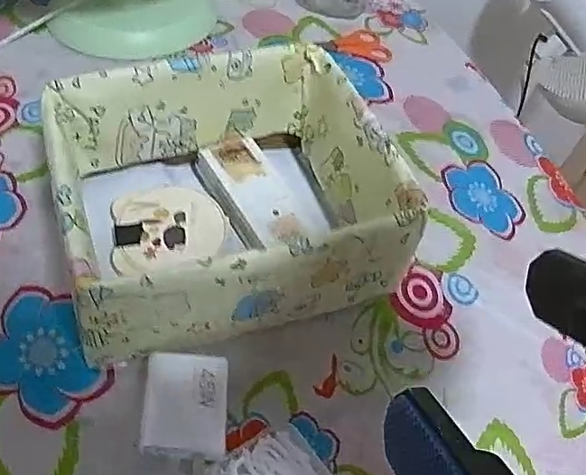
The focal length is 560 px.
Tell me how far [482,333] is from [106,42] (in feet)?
1.32

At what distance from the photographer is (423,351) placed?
1.205 ft

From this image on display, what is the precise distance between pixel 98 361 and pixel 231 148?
0.579 ft

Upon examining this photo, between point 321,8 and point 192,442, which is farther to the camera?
point 321,8

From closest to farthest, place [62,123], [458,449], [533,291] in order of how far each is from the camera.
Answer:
1. [458,449]
2. [533,291]
3. [62,123]

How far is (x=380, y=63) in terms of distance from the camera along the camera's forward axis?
54.7cm

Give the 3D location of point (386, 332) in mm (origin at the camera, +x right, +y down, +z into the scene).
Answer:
(65, 63, 370)

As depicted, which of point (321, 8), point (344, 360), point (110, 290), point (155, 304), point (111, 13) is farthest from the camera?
point (321, 8)

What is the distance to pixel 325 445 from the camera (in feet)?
1.04

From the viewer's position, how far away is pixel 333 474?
307mm

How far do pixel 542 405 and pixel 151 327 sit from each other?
283 millimetres

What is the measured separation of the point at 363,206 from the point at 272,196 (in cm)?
6.2

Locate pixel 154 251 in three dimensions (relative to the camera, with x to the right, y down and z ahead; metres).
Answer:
(-0.087, 0.009, 0.341)

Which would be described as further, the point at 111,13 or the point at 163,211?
the point at 111,13

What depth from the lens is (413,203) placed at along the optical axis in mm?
309

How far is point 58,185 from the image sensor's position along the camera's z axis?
26.2 cm

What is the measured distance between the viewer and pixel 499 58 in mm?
1019

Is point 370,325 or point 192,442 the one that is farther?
point 370,325

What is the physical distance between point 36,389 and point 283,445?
14.7 centimetres

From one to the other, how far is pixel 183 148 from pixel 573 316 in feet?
1.03

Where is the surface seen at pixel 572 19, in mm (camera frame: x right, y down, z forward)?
(440, -315, 719)

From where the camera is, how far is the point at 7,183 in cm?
36.7

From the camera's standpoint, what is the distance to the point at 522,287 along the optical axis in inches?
16.53
